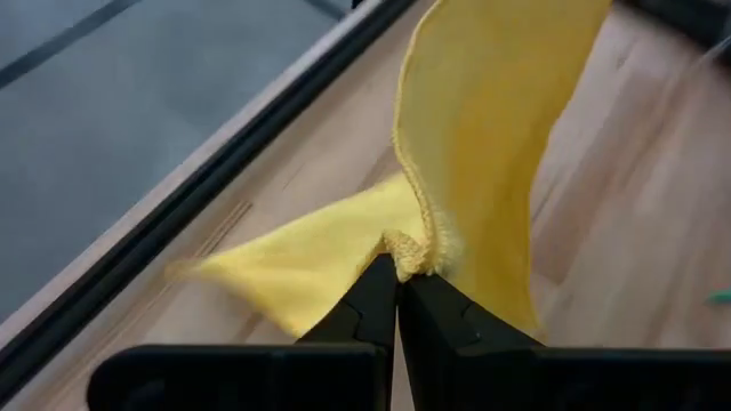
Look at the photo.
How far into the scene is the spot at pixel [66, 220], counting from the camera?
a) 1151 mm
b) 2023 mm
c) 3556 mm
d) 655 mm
a
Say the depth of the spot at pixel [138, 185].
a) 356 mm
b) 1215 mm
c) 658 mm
b
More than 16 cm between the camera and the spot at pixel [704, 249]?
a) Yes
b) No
a
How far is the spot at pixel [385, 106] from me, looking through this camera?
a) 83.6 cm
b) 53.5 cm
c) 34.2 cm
c
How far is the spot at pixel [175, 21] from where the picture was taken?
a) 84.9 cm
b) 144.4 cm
b
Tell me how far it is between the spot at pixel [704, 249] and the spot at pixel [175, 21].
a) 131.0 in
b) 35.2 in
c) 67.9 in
c
